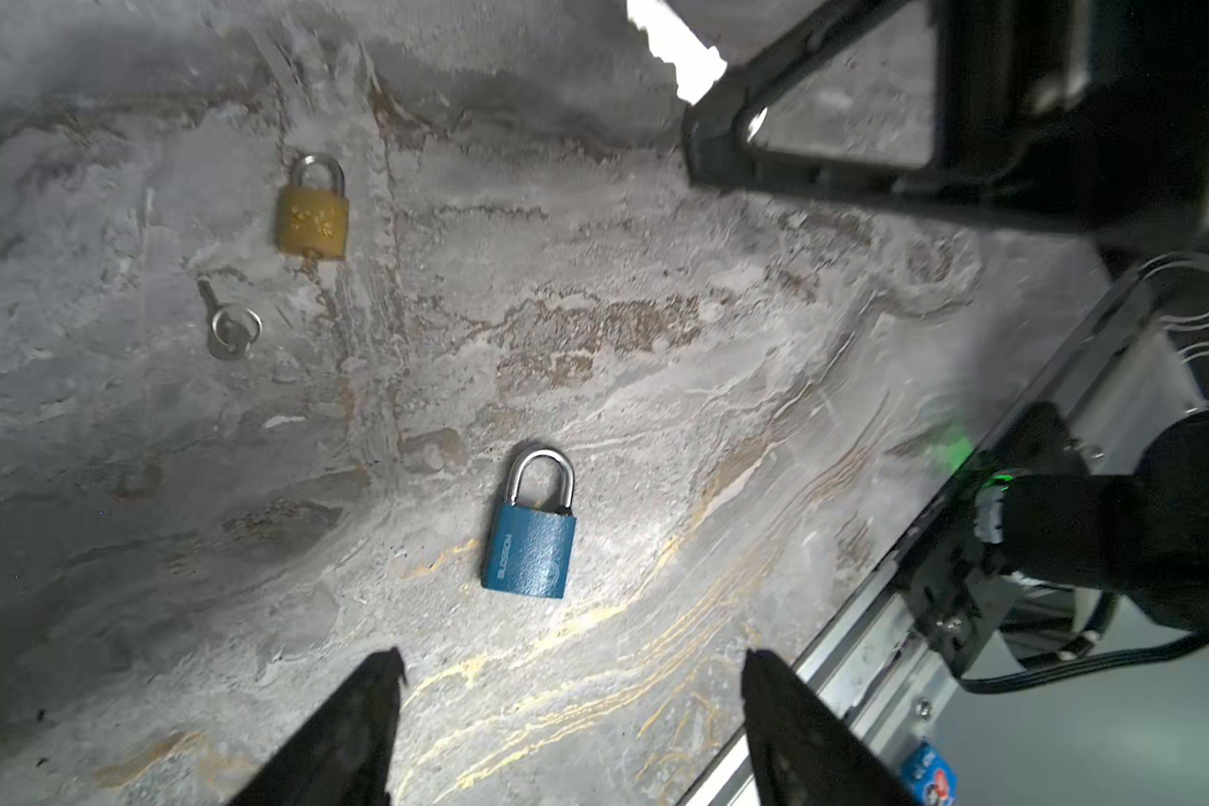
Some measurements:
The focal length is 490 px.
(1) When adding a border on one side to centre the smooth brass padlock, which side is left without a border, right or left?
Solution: right
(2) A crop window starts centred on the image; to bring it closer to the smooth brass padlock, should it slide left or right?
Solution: left
